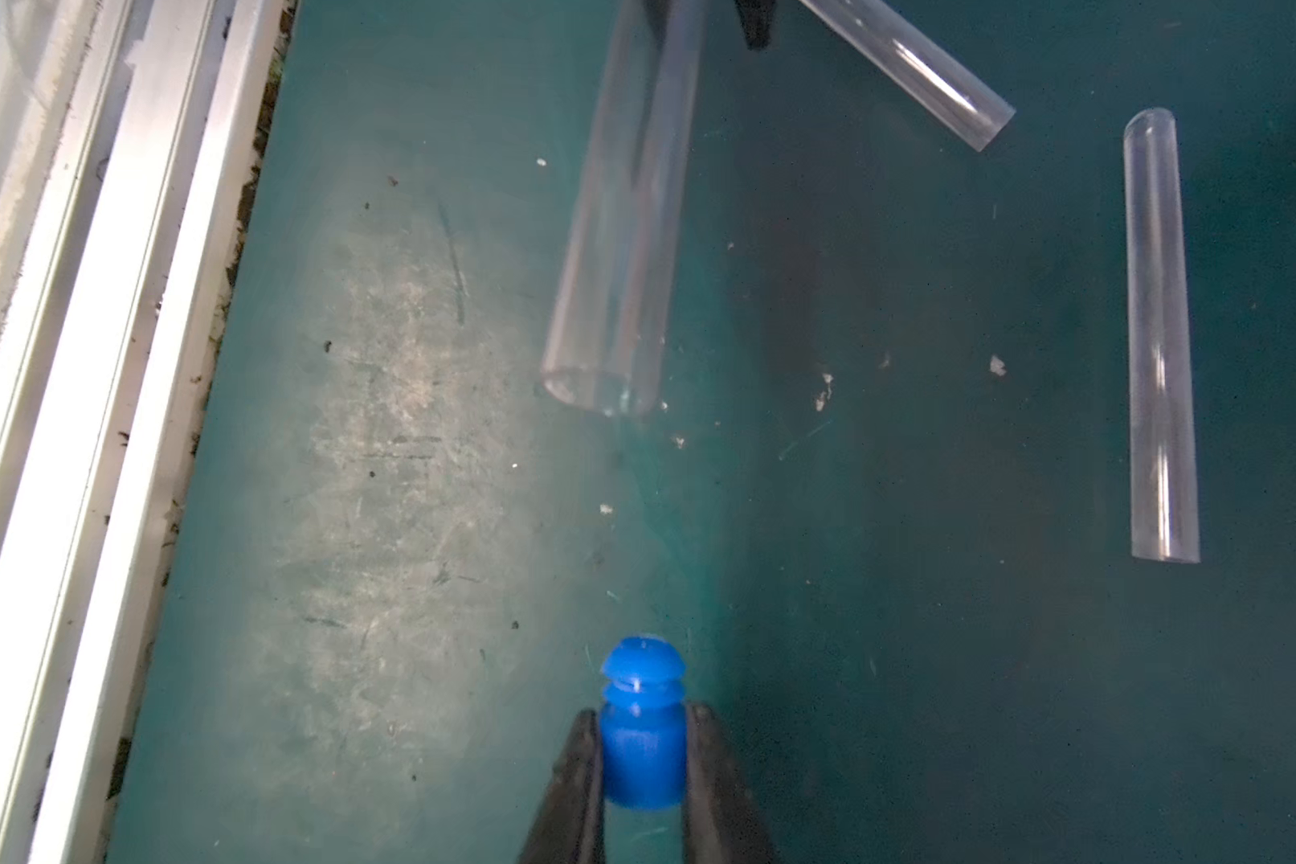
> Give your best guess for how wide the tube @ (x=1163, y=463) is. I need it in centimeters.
2.1 centimeters
